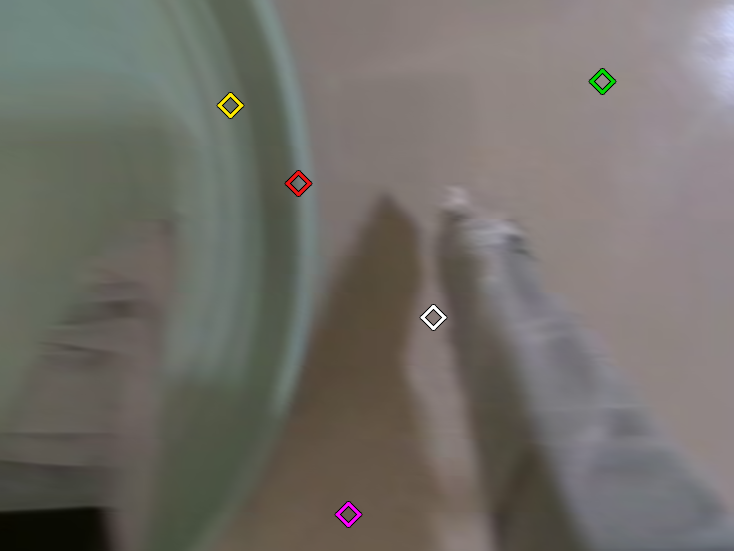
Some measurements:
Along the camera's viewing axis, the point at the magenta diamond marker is 16.0 cm out.
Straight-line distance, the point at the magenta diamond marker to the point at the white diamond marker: 4.7 cm.
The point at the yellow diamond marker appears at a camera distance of 13.9 cm.
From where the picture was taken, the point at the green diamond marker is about 14.0 cm away.
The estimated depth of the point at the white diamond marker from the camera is 15.1 cm.
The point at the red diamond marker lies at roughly 13.9 cm from the camera.
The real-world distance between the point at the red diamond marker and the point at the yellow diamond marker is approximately 2.0 cm.
